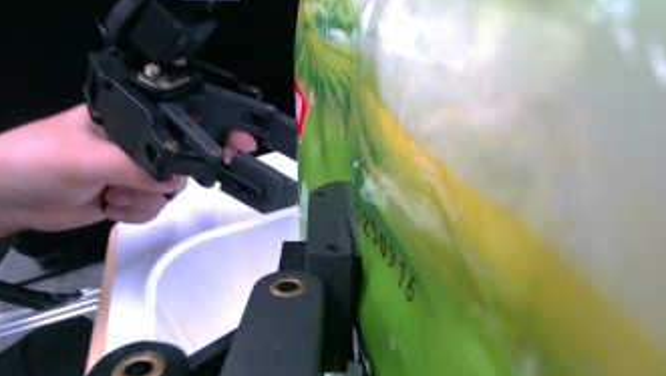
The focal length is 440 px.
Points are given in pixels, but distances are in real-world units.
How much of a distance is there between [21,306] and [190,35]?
1.359 m

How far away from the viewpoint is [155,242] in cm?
33.8

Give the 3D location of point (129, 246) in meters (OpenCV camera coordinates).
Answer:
(-0.159, 0.046, 0.336)

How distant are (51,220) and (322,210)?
24.0 cm

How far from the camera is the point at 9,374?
293 millimetres

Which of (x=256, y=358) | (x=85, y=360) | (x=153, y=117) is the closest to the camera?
(x=256, y=358)

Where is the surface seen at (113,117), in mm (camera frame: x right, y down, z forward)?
(-111, -36, 220)

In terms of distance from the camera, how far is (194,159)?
0.688 ft

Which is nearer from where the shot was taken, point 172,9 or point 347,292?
point 347,292

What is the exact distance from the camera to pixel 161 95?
227 millimetres

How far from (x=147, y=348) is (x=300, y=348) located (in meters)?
0.023

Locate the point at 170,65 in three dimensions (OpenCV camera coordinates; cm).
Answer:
(-9.3, -7.0, 24.9)

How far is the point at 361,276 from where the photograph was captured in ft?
0.286

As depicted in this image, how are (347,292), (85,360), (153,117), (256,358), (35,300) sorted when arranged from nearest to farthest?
(256,358) < (347,292) < (153,117) < (85,360) < (35,300)

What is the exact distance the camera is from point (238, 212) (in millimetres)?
361

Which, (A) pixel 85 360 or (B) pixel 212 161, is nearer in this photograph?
(B) pixel 212 161

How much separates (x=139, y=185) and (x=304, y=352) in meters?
0.210

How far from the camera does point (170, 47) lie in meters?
0.226

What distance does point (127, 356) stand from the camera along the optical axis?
0.202 ft

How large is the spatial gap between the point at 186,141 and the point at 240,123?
0.206ft

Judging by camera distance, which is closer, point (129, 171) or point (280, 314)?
point (280, 314)

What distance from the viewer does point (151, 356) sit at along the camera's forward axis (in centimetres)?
6.2

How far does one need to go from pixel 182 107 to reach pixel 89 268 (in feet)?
4.277
